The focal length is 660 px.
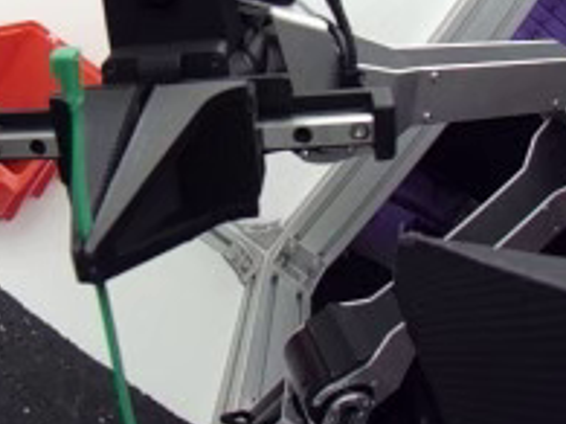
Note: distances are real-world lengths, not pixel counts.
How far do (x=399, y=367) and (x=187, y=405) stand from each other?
0.692ft

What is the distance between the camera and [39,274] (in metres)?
0.575

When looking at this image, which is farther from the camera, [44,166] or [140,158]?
[44,166]

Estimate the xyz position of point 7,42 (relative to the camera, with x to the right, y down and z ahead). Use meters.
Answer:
(-0.298, -0.178, 0.650)

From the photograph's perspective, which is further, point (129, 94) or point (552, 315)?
point (129, 94)

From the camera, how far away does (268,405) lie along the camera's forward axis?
53.6 cm

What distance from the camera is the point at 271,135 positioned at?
22.8 cm

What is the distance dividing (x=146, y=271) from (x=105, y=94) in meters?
0.510

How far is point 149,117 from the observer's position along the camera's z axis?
197 millimetres

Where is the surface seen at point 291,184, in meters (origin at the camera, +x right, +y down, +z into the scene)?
(0.012, -0.036, 0.879)

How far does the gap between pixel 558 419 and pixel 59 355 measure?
18.78 inches

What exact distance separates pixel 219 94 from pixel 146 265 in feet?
1.758

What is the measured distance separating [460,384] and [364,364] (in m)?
0.367

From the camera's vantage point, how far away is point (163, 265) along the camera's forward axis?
0.744m

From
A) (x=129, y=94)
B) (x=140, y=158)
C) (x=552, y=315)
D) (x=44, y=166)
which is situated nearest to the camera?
(x=552, y=315)

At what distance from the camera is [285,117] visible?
229 mm

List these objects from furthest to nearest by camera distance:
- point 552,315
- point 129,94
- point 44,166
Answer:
1. point 44,166
2. point 129,94
3. point 552,315

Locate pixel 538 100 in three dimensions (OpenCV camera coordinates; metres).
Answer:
(0.176, -0.069, 0.422)

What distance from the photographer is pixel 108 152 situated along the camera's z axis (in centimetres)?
18.8

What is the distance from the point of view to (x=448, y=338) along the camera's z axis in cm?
10.3

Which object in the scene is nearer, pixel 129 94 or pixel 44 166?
pixel 129 94

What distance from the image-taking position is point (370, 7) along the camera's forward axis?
2.596 ft
